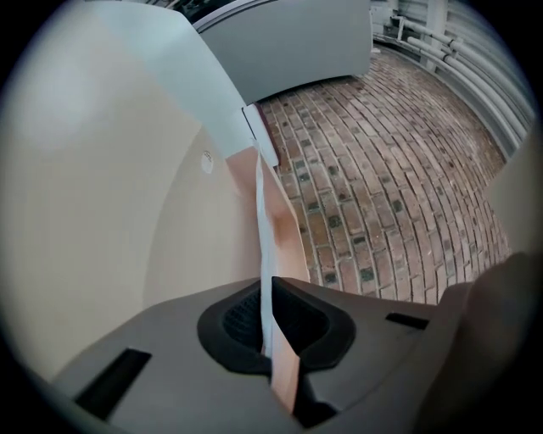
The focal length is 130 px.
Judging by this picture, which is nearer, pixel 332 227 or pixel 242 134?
pixel 242 134

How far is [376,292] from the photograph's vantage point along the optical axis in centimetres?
31.3

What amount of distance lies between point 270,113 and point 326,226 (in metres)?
0.750

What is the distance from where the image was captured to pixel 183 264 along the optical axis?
0.084 metres

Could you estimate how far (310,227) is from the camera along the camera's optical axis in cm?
44.4

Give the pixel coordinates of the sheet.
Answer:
[265,247]

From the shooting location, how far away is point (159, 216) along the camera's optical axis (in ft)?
0.249

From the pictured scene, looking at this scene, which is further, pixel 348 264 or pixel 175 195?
pixel 348 264

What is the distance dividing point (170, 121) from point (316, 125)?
0.656 m

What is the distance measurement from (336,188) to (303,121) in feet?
1.376

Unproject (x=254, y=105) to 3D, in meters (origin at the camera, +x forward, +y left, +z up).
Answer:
(0.318, 0.047, 0.337)

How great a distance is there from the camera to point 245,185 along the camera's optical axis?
0.205 metres

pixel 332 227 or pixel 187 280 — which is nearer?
pixel 187 280

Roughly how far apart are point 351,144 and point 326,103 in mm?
343

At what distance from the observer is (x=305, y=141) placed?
0.538 meters

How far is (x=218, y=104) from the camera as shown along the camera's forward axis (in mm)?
203

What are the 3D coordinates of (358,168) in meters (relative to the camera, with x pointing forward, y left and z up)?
(0.429, -0.345, 0.188)

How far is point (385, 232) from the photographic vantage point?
0.348 m
